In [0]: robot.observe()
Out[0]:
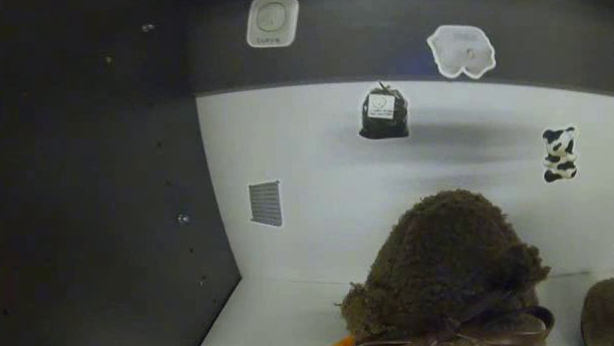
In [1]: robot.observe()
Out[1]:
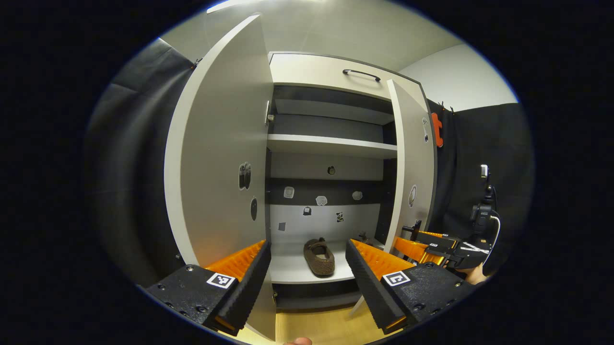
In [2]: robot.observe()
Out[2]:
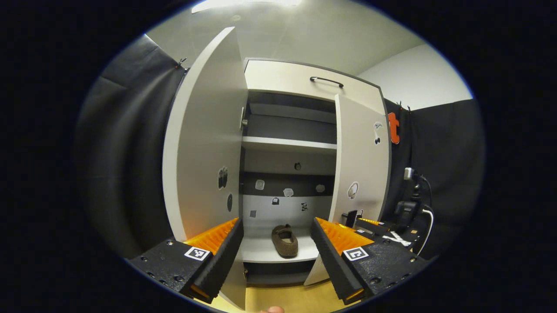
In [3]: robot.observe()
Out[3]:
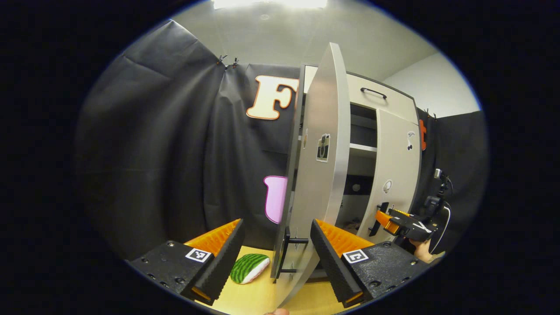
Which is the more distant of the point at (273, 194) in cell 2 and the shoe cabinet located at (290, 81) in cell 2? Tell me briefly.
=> the point at (273, 194) in cell 2
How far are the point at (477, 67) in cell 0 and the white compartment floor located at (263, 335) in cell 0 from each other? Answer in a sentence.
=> They're about 28.6 centimetres apart.
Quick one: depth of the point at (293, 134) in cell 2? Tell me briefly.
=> Estimated at 62.3 centimetres.
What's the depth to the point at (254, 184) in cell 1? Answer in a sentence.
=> Its depth is about 23.6 centimetres.
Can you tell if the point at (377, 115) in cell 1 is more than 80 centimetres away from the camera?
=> No.
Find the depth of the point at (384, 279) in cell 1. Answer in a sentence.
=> I'd say 6.2 centimetres.
